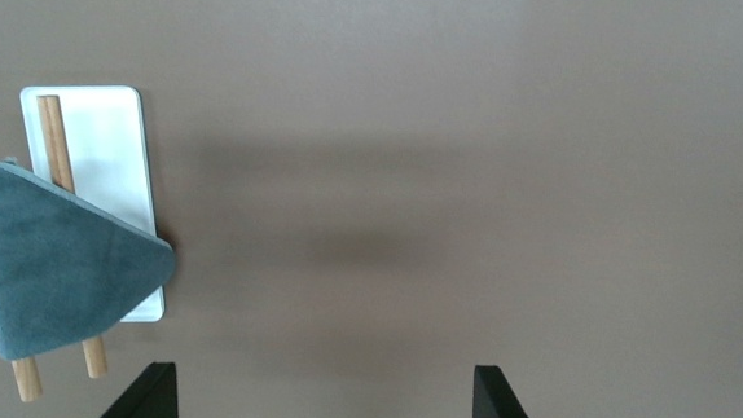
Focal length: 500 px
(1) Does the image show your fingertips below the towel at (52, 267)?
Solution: yes
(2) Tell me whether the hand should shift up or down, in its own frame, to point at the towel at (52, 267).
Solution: down
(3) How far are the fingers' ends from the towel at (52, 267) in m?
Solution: around 0.310 metres
